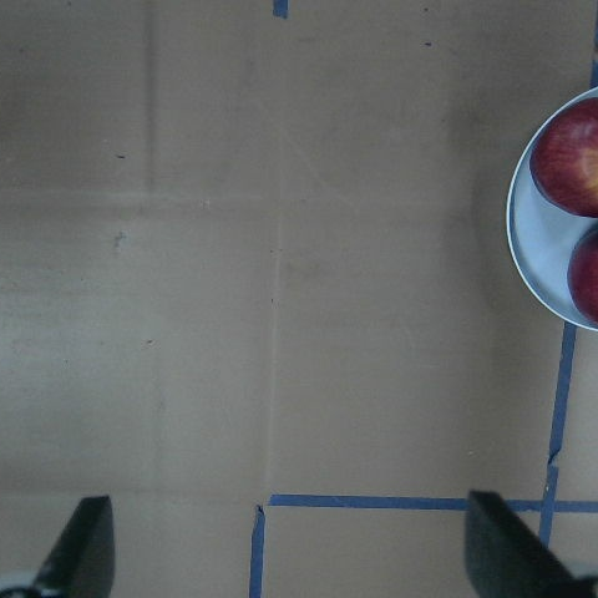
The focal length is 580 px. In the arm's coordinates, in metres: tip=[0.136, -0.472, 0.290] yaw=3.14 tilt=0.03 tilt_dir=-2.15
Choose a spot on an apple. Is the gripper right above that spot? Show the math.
Apple: pixel (584, 156)
Where the gripper would land: (256, 345)
Offset right in the image: about 0.204 m
Offset up in the image: about 0.126 m
Image right, in the arm's axes = (cos(yaw), sin(yaw)) = (cos(3.14), sin(3.14)) = (-1.000, 0.002)
Image up, in the arm's axes = (-sin(yaw), cos(yaw)) = (-0.002, -1.000)
Move = offset right * image right + offset up * image up = 0.204 * (-1.000, 0.002) + 0.126 * (-0.002, -1.000) = (-0.204, -0.126) m
Goal = tip + move = (0.136, -0.472) + (-0.204, -0.126) = (-0.068, -0.598) m
Length of the move = sqrt((-0.204)^2 + (-0.126)^2) = 0.240 m
Lined up (within 0.02 m)? 0.240 >= 0.02, so no
